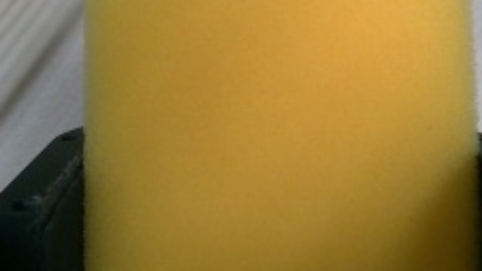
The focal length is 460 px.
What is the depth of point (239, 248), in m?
0.072
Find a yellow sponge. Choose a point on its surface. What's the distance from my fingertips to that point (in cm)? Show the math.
Where the fingertips would meet: pixel (272, 148), depth: about 11.2 cm
Yellow sponge: pixel (282, 259), depth: about 7.2 cm
Forward = object depth - fingertip depth = 7.2 - 11.2 = -4.0 cm
Right of the fingertips: about -0.2 cm
Down from the fingertips: about 1.5 cm
Distance = sqrt(forward^2 + right^2 + down^2) = sqrt((-4.0)^2 + (-0.2)^2 + 1.5^2) = 4.3 cm
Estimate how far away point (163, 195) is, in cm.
7.3
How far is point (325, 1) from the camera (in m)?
0.071
